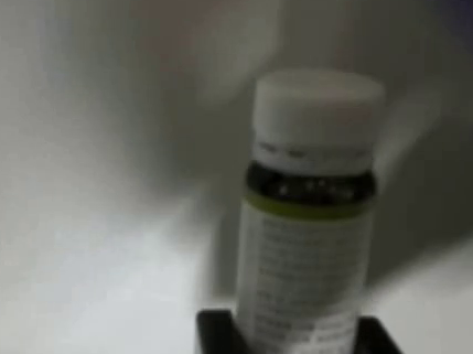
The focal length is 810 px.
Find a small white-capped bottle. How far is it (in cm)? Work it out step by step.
Pixel: (304, 263)
Endpoints: (237, 264), (365, 279)
Span in pixels = sqrt((365 - 237)^2 + (279 - 264)^2) = 129 px
Real span: about 2.4 cm
Depth = focal length * real span / span in pixels = 810 * 2.4 / 129 = 15.1 cm
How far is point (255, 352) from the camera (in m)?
0.154
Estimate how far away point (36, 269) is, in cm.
19.3
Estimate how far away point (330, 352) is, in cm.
15.1
